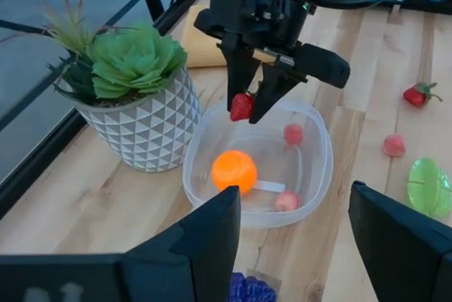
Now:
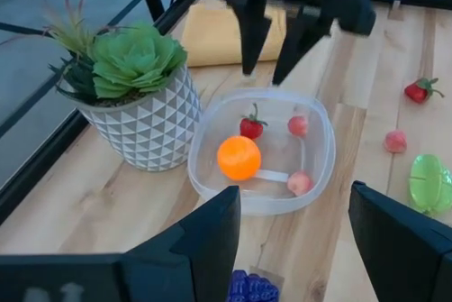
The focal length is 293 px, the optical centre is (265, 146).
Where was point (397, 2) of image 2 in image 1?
[397, 6]
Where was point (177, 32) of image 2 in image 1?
[177, 33]
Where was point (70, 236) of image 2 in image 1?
[66, 237]
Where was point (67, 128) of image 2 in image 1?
[65, 127]
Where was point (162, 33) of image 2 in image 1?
[162, 34]
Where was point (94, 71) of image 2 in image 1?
[93, 71]
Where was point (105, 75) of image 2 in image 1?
[105, 75]
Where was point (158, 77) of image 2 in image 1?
[157, 78]
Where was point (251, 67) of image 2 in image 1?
moved
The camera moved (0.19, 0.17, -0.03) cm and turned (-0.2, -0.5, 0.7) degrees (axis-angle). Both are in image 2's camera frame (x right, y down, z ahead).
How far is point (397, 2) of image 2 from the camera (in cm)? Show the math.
In image 1: (397, 6)
Lens distortion: small
With the camera's turn undone = (397, 6) rotated by (0.2, 0.5, -0.7) degrees = (399, 3)
Disparity in x = 399 - 397 = 2 px, too small to triangulate
Depth by eye ≈ 56.7 cm
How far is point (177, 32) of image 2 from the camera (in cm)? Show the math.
In image 1: (177, 33)
Lens distortion: small
With the camera's turn undone = (177, 33) rotated by (0.2, 0.5, -0.7) degrees = (178, 33)
Disparity in x = 178 - 177 = 1 px, too small to triangulate
Depth by eye ≈ 57.2 cm
